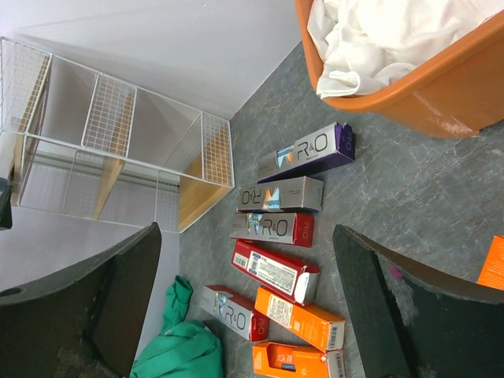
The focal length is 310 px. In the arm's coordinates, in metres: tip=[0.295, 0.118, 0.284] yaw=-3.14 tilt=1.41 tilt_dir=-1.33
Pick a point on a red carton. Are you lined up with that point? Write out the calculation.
Red carton: at (286, 275)
Where the gripper would land if it went straight down: (484, 275)
Offset right in the image ≈ -0.237 m
Offset up in the image ≈ 0.026 m
Image right, in the arm's axes = (cos(yaw), sin(yaw)) = (cos(-3.14), sin(-3.14)) = (-1.000, -0.002)
Image up, in the arm's axes = (-sin(yaw), cos(yaw)) = (0.002, -1.000)
Move = offset right × image right + offset up × image up = -0.237 × (-1.000, -0.002) + 0.026 × (0.002, -1.000) = (0.237, -0.026) m
Goal = tip + move = (0.295, 0.118) + (0.237, -0.026) = (0.532, 0.092) m
Length of the move = √(0.237² + (-0.026)²) = 0.238 m
Lined up (within 0.02 m)? 0.238 ≥ 0.02, so no
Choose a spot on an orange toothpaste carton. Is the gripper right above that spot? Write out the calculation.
Orange toothpaste carton: at (320, 328)
Where the gripper would land if it went straight down: (484, 275)
Offset right in the image ≈ -0.184 m
Offset up in the image ≈ -0.047 m
Image right, in the arm's axes = (cos(yaw), sin(yaw)) = (cos(-3.14), sin(-3.14)) = (-1.000, -0.002)
Image up, in the arm's axes = (-sin(yaw), cos(yaw)) = (0.002, -1.000)
Move = offset right × image right + offset up × image up = -0.184 × (-1.000, -0.002) + (-0.047) × (0.002, -1.000) = (0.184, 0.047) m
Goal = tip + move = (0.295, 0.118) + (0.184, 0.047) = (0.479, 0.165) m
Length of the move = √(0.184² + 0.047²) = 0.190 m
Lined up (within 0.02 m)? 0.190 ≥ 0.02, so no
